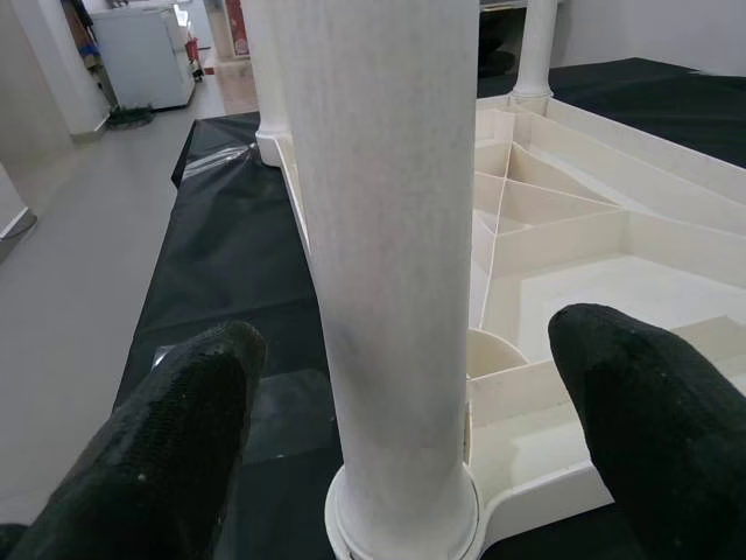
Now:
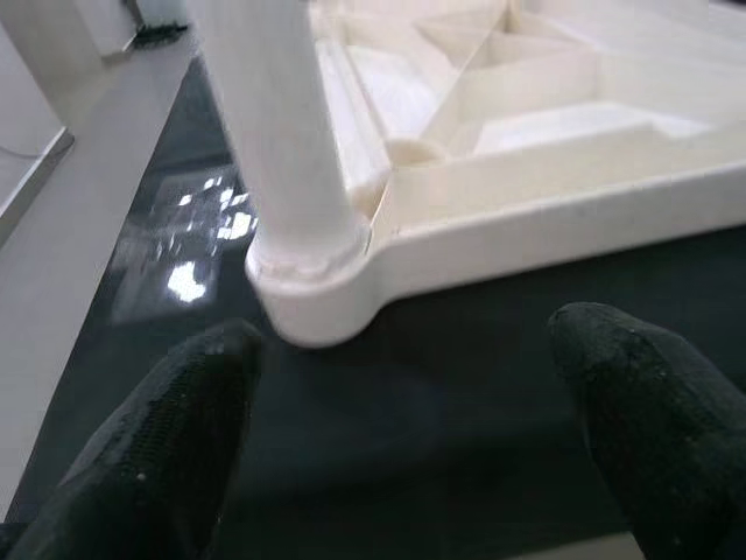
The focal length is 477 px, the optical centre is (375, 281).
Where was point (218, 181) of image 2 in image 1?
hidden
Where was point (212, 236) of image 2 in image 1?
hidden
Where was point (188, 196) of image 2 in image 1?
hidden
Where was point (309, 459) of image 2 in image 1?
out of view
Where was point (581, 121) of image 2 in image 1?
[619, 282]
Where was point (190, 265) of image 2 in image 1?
hidden
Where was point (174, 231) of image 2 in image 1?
hidden
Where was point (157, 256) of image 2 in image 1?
hidden
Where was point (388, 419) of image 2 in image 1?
out of view
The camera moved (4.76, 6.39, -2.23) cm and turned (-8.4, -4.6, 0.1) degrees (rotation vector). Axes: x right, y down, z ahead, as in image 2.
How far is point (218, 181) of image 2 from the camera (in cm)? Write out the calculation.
In image 1: hidden, so can't triangulate
Estimated depth ≈ 34.1 cm
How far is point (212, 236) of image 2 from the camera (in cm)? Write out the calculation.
In image 1: hidden, so can't triangulate
Estimated depth ≈ 28.8 cm
